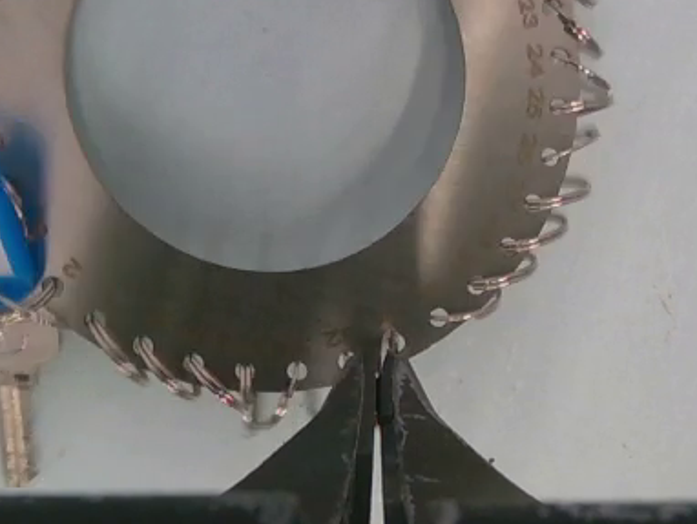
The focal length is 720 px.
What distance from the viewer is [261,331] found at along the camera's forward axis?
6.71 inches

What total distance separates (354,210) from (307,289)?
0.023 m

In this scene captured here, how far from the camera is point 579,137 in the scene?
7.18 inches

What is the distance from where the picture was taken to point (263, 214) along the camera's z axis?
0.173 metres

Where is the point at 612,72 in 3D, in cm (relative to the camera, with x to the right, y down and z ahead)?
(6.8, -4.9, 18.2)

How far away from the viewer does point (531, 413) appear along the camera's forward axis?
0.194 metres

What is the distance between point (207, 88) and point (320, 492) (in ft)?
0.364

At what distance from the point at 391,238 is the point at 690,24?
0.320 ft

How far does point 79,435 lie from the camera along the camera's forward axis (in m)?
0.175

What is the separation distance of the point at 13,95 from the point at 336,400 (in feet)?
0.320

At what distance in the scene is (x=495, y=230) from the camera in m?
0.174

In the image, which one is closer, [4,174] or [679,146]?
[4,174]

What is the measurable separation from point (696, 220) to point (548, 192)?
0.168 ft

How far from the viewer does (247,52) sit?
16.6cm

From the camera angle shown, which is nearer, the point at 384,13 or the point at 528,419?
the point at 384,13

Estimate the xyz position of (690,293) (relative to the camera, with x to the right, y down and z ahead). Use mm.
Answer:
(97, 9, 196)

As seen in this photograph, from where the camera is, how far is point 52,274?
0.526ft

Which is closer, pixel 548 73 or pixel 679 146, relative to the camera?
pixel 548 73

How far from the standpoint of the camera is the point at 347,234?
0.581 feet

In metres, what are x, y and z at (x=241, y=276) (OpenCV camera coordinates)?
(-0.025, 0.004, 0.170)
